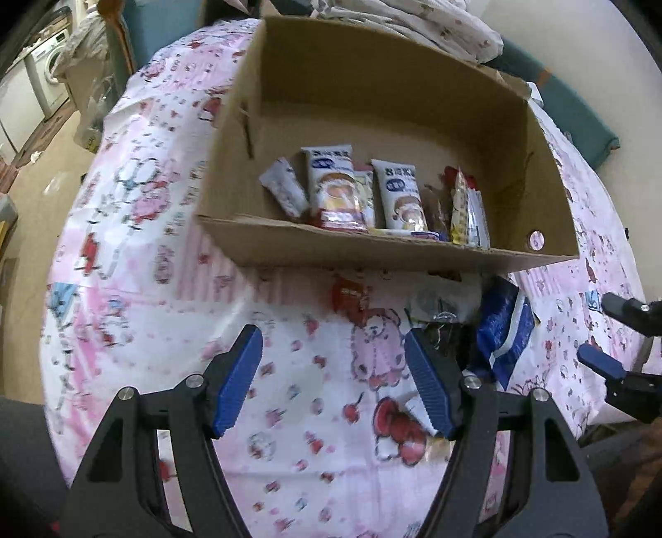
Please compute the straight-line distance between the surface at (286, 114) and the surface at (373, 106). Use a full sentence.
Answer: The estimated distance from the surface at (373, 106) to the surface at (286, 114) is 9.2 cm.
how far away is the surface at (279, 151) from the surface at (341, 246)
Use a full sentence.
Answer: distance from the surface at (341, 246) to the surface at (279, 151) is roughly 13.9 cm
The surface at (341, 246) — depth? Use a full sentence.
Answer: From where the picture was taken, the surface at (341, 246) is about 11.9 cm away.
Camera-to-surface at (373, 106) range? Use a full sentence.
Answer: In camera coordinates, the surface at (373, 106) has a depth of 22.9 cm.
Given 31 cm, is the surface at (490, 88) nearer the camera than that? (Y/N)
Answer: Y.
